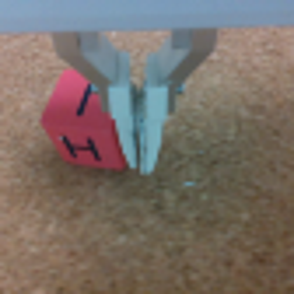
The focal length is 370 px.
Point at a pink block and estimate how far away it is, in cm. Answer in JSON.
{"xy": [75, 117], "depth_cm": 16.0}
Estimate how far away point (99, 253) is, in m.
0.17
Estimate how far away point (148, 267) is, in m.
0.17
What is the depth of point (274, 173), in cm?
18.9
